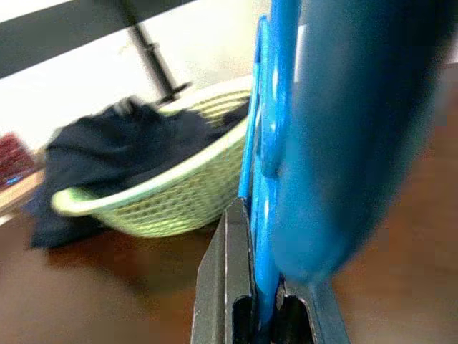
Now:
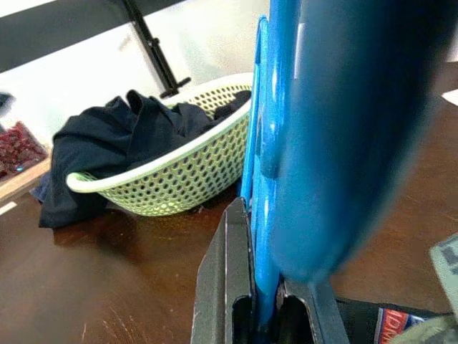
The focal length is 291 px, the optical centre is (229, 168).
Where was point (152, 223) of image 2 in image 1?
[151, 242]
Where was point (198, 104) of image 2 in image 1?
[198, 110]
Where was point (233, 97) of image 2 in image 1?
[237, 103]
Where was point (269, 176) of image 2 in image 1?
on the gripper
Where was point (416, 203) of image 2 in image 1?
out of view
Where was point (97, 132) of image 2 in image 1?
[91, 144]
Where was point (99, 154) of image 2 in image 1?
[94, 167]
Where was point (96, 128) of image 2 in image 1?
[90, 139]
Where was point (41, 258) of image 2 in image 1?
[32, 281]
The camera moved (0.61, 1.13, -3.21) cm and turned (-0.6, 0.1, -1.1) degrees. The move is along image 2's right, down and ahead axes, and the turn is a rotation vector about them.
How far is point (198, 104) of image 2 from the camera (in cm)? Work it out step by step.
In image 1: (198, 110)
Lens distortion: small
Corrected for the turn = (198, 110) rotated by (0.6, -0.1, 1.1) degrees = (199, 106)
Shift in y = 106 − 104 = 2 px, too small to triangulate
Depth by eye ≈ 48.4 cm
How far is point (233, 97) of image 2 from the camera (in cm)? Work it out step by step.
In image 1: (237, 103)
Lens distortion: small
Corrected for the turn = (237, 103) rotated by (0.6, -0.1, 1.1) degrees = (238, 100)
Shift in x = 238 − 233 = 5 px, too small to triangulate
Depth by eye ≈ 44.8 cm
